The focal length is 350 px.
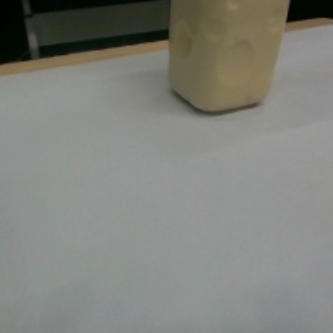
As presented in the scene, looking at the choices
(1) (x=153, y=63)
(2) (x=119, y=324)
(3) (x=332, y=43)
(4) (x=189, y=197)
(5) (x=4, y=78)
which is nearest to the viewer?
(2) (x=119, y=324)

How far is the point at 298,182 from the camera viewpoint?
0.259 metres

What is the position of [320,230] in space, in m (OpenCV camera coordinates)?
(0.093, 0.038, 0.223)

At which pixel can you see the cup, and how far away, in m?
(228,38), 0.290 m

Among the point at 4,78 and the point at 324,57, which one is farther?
the point at 324,57

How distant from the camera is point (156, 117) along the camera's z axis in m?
0.328

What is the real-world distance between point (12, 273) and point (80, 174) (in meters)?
0.091

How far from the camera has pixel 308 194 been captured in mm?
250

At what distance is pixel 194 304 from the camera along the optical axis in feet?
0.579

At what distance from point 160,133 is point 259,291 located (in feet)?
0.527

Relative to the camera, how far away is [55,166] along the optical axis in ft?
0.860

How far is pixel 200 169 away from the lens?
0.873 ft

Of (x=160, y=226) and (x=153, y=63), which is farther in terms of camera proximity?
(x=153, y=63)

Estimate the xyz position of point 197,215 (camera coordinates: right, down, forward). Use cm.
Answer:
(1.9, 3.1, 22.8)

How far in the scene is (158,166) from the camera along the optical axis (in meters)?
0.268

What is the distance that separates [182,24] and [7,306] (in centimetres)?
25.9

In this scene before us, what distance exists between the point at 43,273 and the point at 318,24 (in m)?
0.653

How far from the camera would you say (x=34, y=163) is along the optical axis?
0.265m
